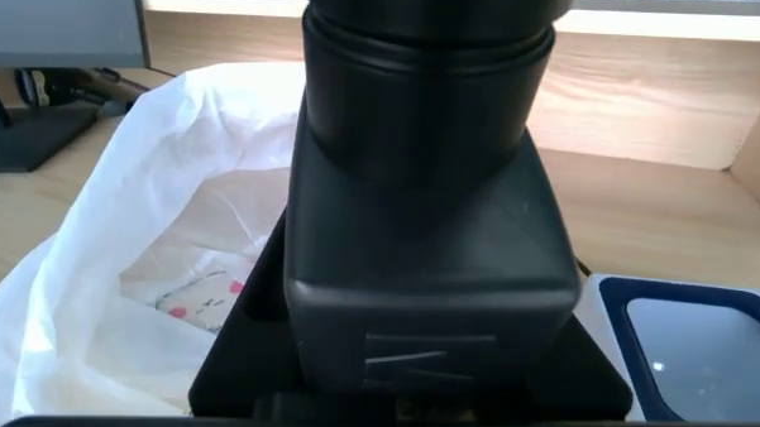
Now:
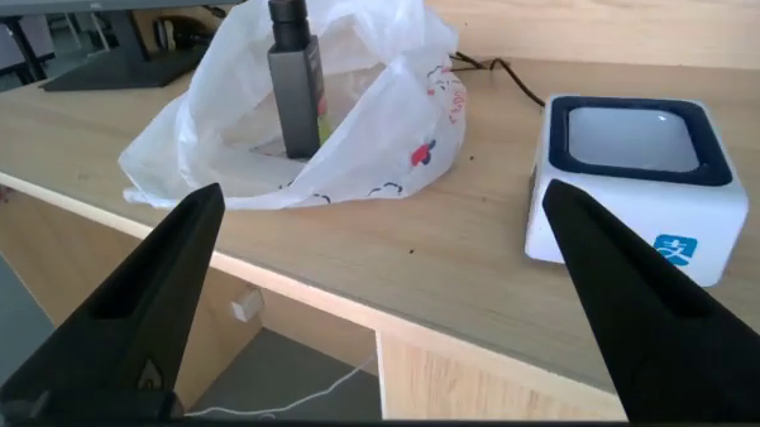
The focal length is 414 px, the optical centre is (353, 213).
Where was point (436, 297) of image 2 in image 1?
out of view
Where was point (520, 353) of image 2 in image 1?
out of view
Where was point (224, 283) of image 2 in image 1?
hidden
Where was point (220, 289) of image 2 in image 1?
hidden
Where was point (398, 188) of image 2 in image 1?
hidden
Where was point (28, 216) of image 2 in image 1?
out of view
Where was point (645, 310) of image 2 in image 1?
on the gripper
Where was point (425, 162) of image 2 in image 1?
hidden
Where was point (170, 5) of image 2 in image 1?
[40, 64]
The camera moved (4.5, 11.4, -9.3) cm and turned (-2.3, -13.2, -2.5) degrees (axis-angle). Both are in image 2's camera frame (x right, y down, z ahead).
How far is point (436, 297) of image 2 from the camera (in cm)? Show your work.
Match in image 1: out of view, so can't triangulate
Depth ~ 25.1 cm
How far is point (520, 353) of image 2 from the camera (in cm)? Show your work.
Match in image 1: out of view, so can't triangulate
Depth ~ 21.7 cm
